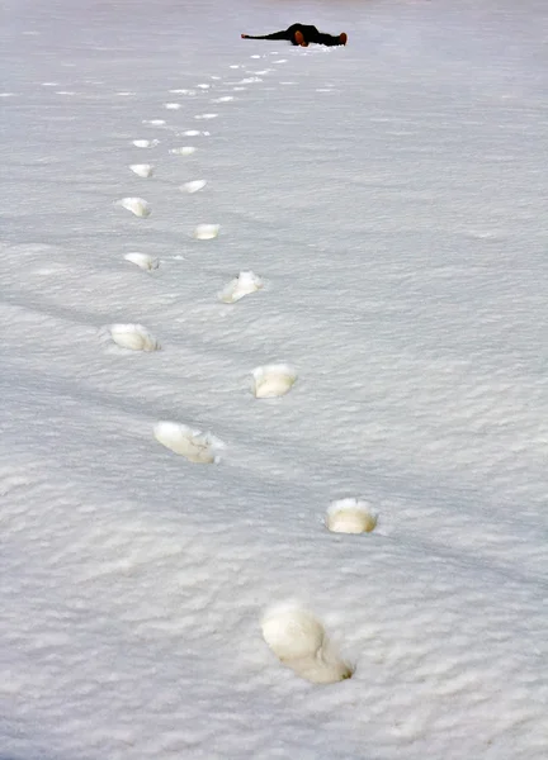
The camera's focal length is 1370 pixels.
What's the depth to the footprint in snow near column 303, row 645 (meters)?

3.680 m.

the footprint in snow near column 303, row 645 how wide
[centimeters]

14.7 cm.

